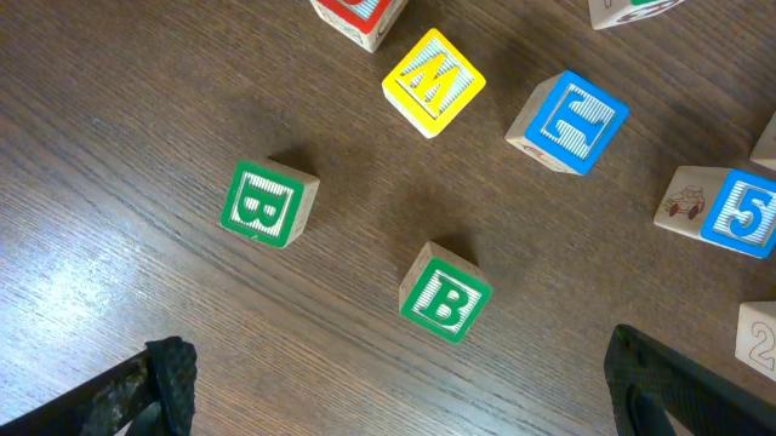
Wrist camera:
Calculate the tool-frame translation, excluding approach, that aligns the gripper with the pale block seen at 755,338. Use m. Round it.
It's 0.18 metres to the right and 0.06 metres down in the gripper's frame.
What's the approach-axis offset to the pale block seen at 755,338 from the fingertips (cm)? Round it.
Estimated 7 centimetres.
